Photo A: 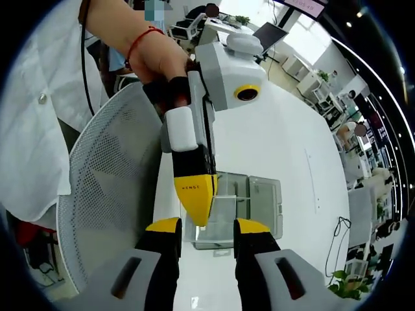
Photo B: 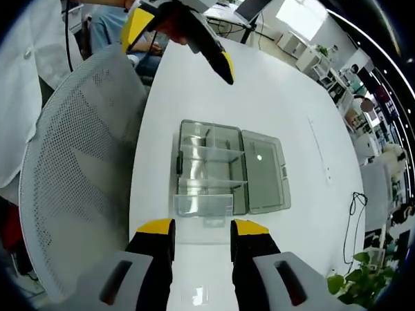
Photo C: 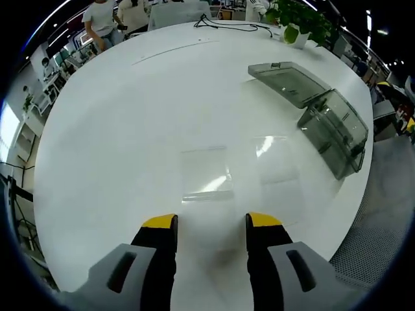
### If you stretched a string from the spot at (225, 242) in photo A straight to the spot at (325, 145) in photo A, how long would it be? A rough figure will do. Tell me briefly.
About 33 inches apart.

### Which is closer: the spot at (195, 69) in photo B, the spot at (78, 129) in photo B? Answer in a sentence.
The spot at (78, 129) in photo B is in front.

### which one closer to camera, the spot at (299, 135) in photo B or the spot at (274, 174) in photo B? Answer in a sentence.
Pretty sure it's the spot at (274, 174) in photo B.

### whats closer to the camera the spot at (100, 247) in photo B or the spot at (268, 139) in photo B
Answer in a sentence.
The spot at (100, 247) in photo B is nearer.

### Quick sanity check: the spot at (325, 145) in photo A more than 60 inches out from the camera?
no

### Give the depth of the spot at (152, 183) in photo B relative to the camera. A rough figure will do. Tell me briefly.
9 inches from the camera.

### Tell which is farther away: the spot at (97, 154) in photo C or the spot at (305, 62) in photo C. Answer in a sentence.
The spot at (305, 62) in photo C is more distant.

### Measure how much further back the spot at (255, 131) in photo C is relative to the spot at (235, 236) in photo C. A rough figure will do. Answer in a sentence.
It's 2 inches deeper.

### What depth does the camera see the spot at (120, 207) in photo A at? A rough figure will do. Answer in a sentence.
The spot at (120, 207) in photo A sits about 8 inches away.

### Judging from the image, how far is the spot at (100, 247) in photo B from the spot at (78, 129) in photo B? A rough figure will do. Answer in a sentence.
I get 7 inches.

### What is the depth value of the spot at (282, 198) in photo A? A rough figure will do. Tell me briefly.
14 inches.

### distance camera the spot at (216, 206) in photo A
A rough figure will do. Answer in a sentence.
It's about 12 inches away.

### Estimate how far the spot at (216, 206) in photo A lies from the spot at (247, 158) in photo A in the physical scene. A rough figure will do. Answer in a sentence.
I'd say 7 inches.

